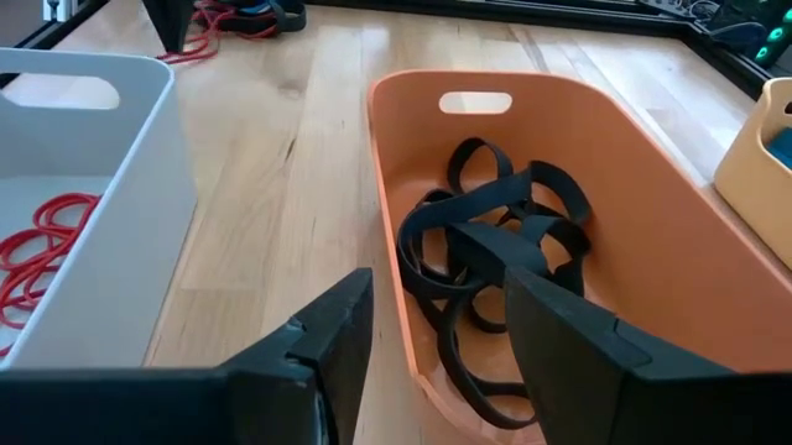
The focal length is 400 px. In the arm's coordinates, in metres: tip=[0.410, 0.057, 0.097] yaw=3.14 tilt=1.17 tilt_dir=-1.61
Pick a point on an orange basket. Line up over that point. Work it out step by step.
Orange basket: pixel (677, 272)
Spot straight below the gripper: (398, 422)
Error right in the picture ~ 0.127 m
Error up in the picture ~ 0.053 m
Picture right, in the arm's axes = (cos(yaw), sin(yaw)) = (cos(3.14), sin(3.14)) = (-1.000, 0.002)
Picture up, in the arm's axes = (-sin(yaw), cos(yaw)) = (-0.002, -1.000)
Move = error right * picture right + error up * picture up = 0.127 * (-1.000, 0.002) + 0.053 * (-0.002, -1.000) = (-0.127, -0.053) m
Goal = tip + move = (0.410, 0.057) + (-0.127, -0.053) = (0.283, 0.004) m
Length of the move = sqrt((-0.127)**2 + (-0.053)**2) = 0.138 m
Lined up already (within 0.02 m)? 0.138 >= 0.02, so no
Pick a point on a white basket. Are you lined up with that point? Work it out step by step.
White basket: pixel (108, 152)
Spot straight below the gripper: (398, 422)
Error right in the picture ~ -0.179 m
Error up in the picture ~ 0.137 m
Picture right, in the arm's axes = (cos(yaw), sin(yaw)) = (cos(3.14), sin(3.14)) = (-1.000, 0.002)
Picture up, in the arm's axes = (-sin(yaw), cos(yaw)) = (-0.002, -1.000)
Move = error right * picture right + error up * picture up = -0.179 * (-1.000, 0.002) + 0.137 * (-0.002, -1.000) = (0.179, -0.137) m
Goal = tip + move = (0.410, 0.057) + (0.179, -0.137) = (0.589, -0.080) m
Length of the move = sqrt(0.179**2 + (-0.137)**2) = 0.225 m
Lined up (within 0.02 m)? 0.225 >= 0.02, so no
